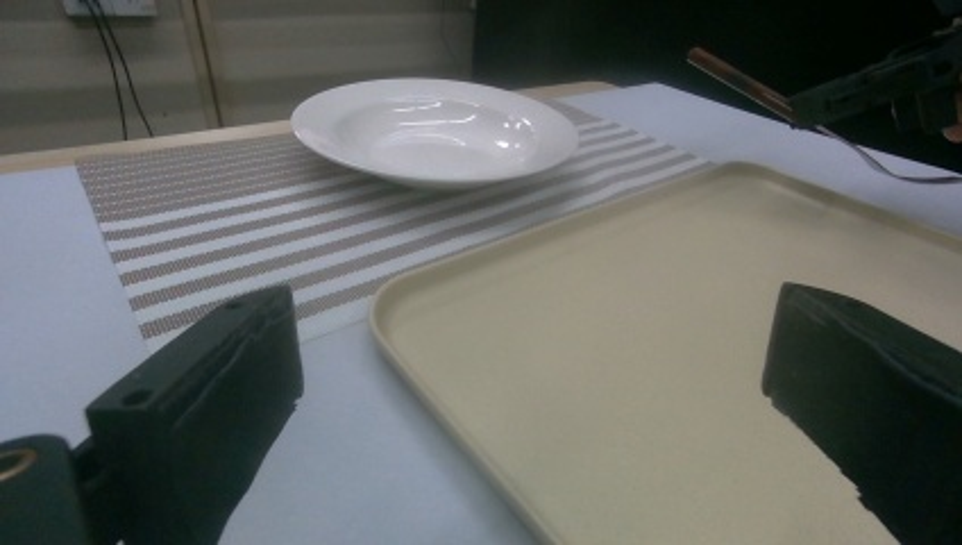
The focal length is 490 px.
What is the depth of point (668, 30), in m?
1.025
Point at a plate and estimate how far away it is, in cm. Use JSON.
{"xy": [439, 128], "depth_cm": 43.0}
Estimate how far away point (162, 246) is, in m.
0.269
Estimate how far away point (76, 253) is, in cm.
25.8
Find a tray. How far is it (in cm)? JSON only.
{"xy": [684, 319], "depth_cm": 25.6}
